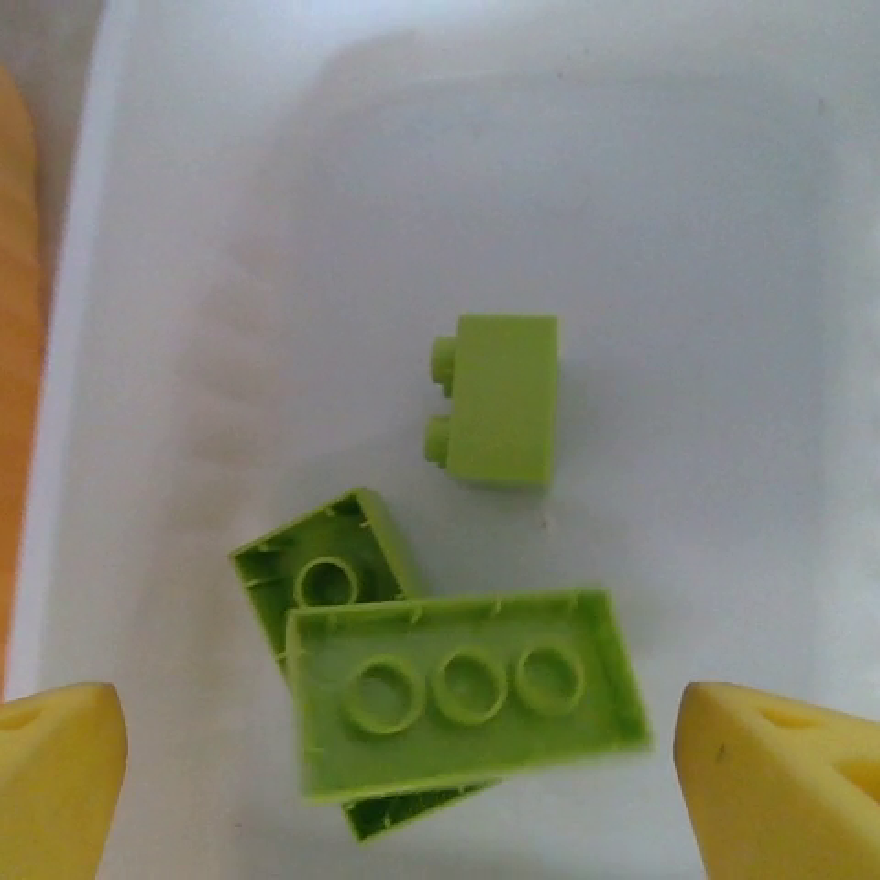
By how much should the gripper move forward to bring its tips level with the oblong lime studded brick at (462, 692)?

Roughly 2.1cm.

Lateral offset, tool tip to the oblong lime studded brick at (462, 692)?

1.1cm right.

